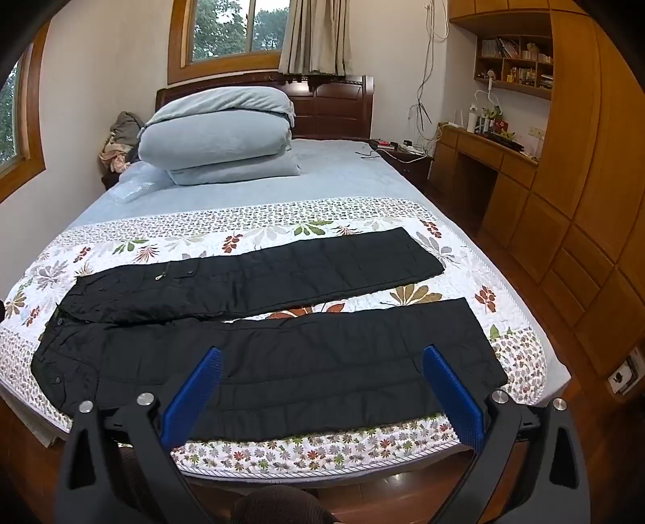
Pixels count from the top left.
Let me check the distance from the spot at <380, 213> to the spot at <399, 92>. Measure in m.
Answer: Approximately 1.710 metres.
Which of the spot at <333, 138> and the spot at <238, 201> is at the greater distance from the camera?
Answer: I'd go with the spot at <333, 138>.
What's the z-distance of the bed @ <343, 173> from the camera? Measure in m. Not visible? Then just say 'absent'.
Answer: About 1.047 metres.
